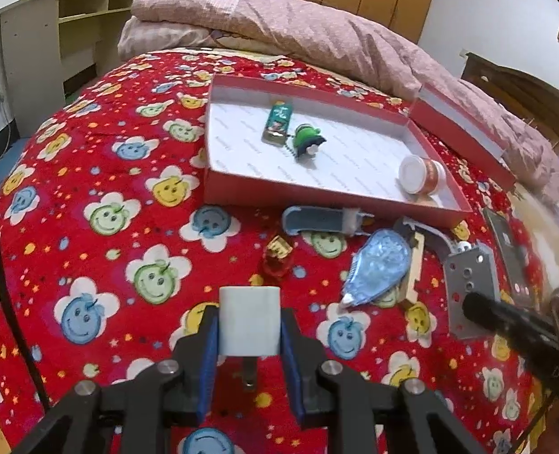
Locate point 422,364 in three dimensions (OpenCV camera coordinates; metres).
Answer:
(0.109, 0.098, 0.165)

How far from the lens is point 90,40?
4.102ft

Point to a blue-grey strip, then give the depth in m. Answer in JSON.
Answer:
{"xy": [320, 220], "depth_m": 0.205}

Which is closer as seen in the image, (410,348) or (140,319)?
(140,319)

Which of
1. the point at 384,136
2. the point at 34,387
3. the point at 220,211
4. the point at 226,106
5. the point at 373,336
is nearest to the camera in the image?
the point at 34,387

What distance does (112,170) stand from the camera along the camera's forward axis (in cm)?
18.8

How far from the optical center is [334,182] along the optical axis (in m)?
0.25

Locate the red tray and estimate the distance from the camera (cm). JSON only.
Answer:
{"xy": [302, 196], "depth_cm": 19.4}

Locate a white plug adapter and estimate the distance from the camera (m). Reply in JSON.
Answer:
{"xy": [249, 326], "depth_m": 0.102}

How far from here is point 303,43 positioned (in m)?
0.65

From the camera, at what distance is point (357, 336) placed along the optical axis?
0.17 m

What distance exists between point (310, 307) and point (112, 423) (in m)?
0.14

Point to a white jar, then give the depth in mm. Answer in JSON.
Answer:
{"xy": [421, 173], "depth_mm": 253}

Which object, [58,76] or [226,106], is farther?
[58,76]

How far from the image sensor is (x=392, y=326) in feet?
0.58

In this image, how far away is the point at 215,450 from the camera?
0.10m

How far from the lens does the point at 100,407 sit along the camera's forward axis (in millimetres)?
51

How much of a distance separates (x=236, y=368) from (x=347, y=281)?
0.308 ft

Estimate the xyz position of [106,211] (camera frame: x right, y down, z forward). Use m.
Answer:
(-0.121, -0.013, 0.166)

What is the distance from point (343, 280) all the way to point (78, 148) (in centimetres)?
24.9

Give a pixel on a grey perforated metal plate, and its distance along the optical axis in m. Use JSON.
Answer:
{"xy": [471, 285], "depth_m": 0.158}

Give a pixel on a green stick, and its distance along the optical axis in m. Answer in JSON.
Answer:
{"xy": [278, 121], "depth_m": 0.270}

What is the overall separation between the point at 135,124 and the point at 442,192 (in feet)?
1.17
